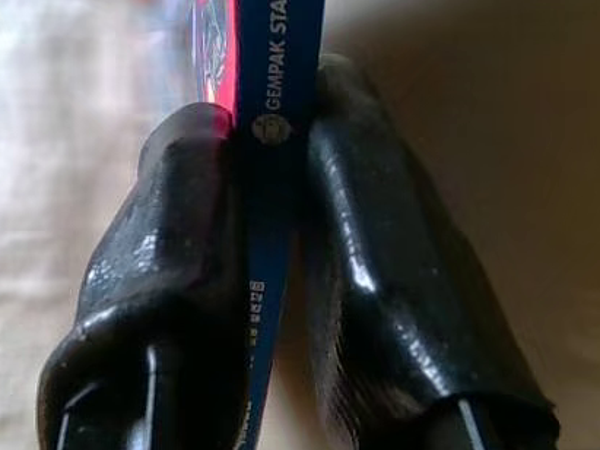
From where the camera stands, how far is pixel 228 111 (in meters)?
0.076

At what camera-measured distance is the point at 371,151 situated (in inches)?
2.65

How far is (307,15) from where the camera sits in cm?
6.7

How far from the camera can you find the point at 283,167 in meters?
0.077

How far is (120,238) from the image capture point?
62 millimetres
